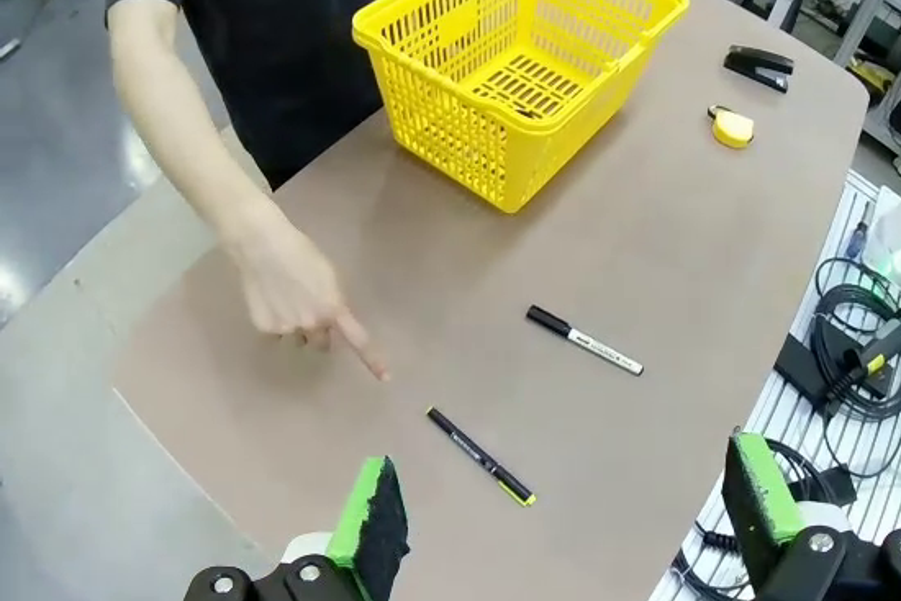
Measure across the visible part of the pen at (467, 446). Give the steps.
Physical size ≈ 13.3 cm
Edge pixels: (427, 411), (531, 503)
Apparent size = √((531 − 427)² + (503 − 411)²) = 139 px
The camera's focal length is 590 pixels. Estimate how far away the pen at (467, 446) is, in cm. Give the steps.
Distance = focal length × physical size / apparent size = 590 × 13.3 / 139 = 56.5 cm
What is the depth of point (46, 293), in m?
1.418
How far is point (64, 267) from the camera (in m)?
1.469
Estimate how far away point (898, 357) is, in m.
0.872
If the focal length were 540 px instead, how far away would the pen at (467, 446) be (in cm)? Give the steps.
Distance = focal length × physical size / apparent size = 540 × 13.3 / 139 = 51.7 cm
